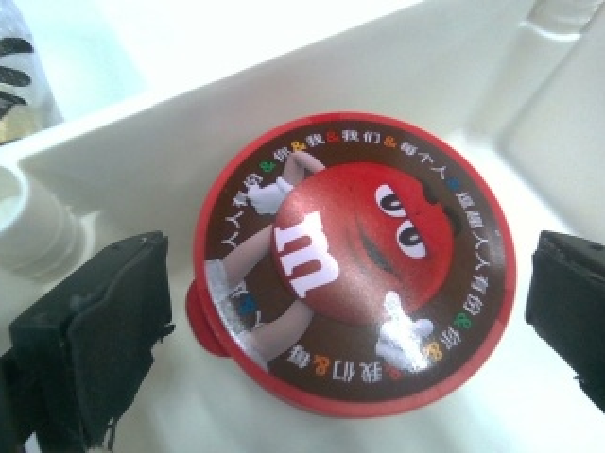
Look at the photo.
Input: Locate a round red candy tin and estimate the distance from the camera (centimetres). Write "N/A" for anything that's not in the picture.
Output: (354, 265), 7.7 centimeters
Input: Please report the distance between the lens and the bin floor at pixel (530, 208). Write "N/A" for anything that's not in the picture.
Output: About 16.8 centimeters.
